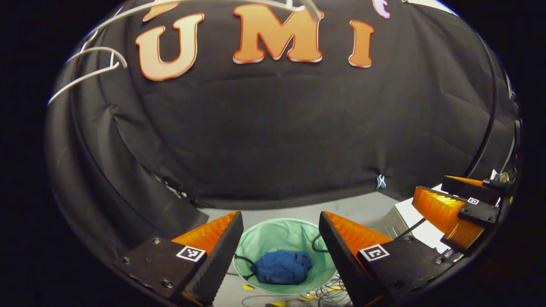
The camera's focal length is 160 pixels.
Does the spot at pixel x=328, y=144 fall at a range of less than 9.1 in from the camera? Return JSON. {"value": false}
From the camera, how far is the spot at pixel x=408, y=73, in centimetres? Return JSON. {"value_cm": 38.4}
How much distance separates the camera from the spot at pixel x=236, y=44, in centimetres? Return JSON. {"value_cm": 33.7}
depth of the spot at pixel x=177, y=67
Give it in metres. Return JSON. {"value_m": 0.353}
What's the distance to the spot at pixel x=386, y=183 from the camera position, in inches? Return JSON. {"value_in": 25.9}
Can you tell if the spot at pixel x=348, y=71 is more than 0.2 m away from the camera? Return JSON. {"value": true}
